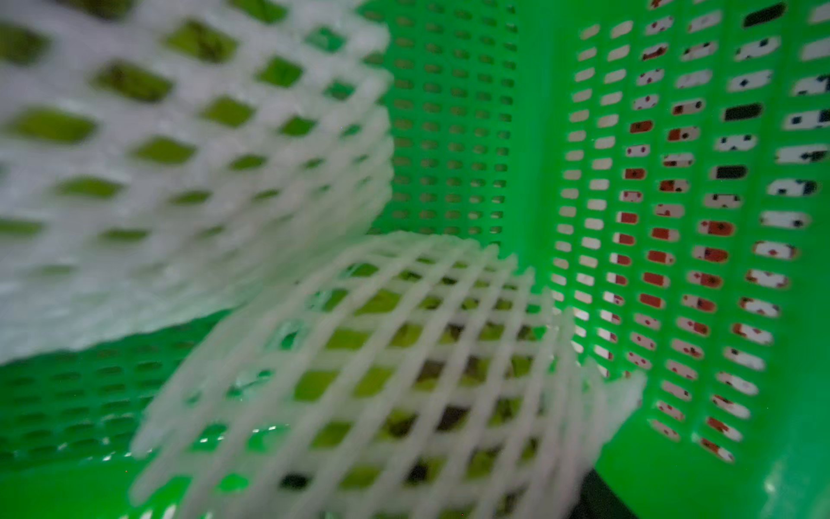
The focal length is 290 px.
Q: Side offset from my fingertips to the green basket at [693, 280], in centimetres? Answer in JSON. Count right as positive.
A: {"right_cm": 8.4}
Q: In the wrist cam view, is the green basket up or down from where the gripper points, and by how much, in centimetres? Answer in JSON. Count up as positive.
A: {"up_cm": 4.2}
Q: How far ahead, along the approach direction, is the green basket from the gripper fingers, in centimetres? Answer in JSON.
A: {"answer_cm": 1.5}
